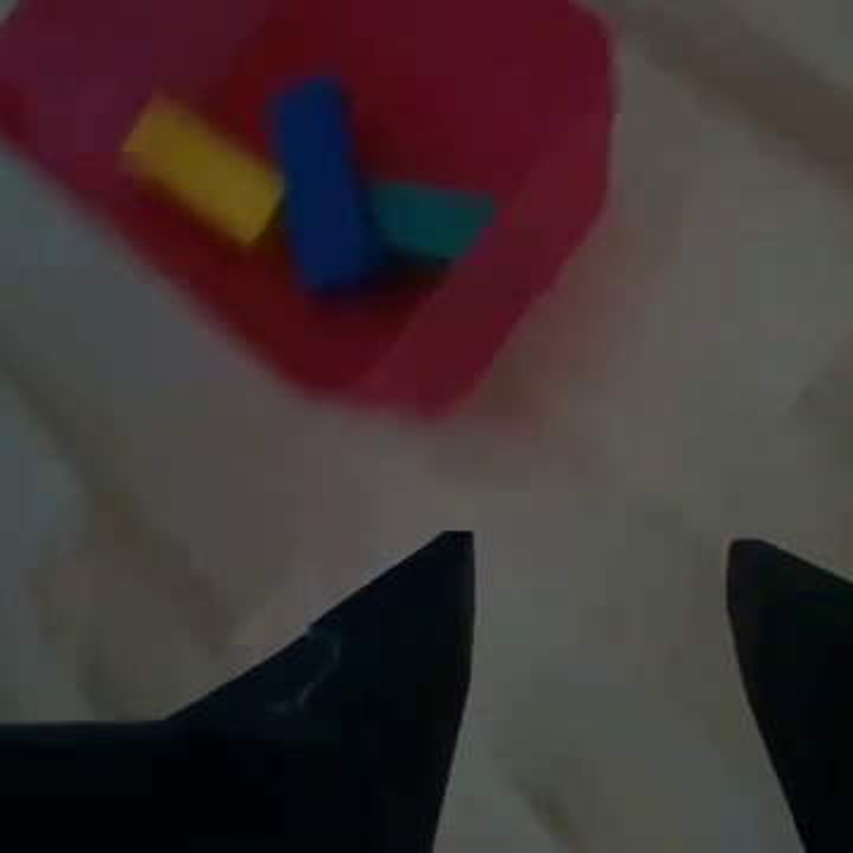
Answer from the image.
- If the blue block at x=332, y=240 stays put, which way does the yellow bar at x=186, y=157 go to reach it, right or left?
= right
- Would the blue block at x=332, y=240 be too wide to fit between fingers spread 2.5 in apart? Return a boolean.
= False
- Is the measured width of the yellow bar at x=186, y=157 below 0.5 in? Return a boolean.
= False
